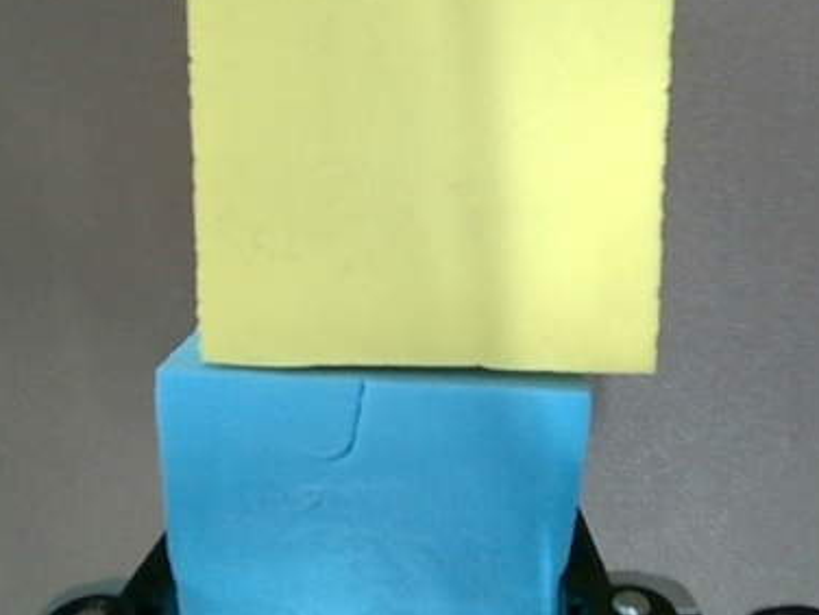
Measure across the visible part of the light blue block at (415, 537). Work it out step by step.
True size ≈ 5.5 cm
Edge pixels: (168, 537), (569, 537)
Apparent size = 569 − 168 = 401 px
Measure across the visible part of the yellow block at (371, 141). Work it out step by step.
True size ≈ 5.9 cm
Edge pixels: (194, 141), (663, 141)
Apparent size = 663 − 194 = 469 px
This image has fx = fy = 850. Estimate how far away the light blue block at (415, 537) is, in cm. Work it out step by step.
Distance = focal length × true size / apparent size = 850 × 5.5 / 401 = 11.7 cm
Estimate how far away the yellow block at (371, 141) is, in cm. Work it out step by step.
Distance = focal length × true size / apparent size = 850 × 5.9 / 469 = 10.7 cm
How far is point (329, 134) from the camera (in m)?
0.107
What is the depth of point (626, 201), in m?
0.107
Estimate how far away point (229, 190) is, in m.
0.109
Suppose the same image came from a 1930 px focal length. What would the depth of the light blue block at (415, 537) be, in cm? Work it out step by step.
Distance = focal length × true size / apparent size = 1930 × 5.5 / 401 = 26.5 cm
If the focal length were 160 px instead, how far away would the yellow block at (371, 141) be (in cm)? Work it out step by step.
Distance = focal length × true size / apparent size = 160 × 5.9 / 469 = 2.0 cm
